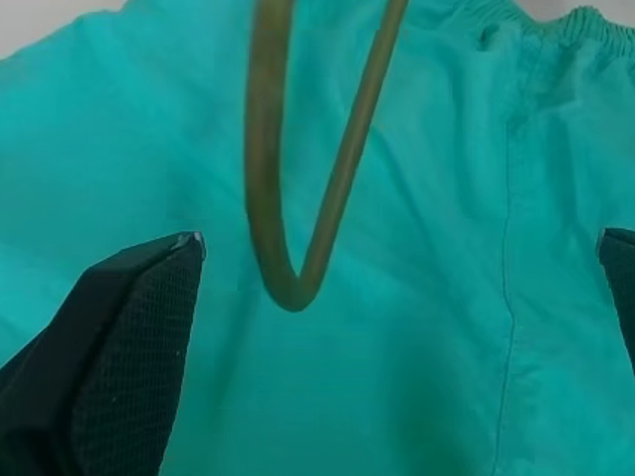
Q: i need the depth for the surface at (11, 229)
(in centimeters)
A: 18.0cm or so.
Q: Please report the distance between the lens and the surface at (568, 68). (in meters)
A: That's 0.233m.
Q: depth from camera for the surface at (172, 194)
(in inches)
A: About 7.7in from the camera.
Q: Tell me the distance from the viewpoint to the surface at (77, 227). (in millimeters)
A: About 184mm from the camera.
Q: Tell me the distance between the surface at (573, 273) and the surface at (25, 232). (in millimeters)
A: Roughly 172mm in a straight line.
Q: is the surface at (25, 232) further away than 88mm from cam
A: yes
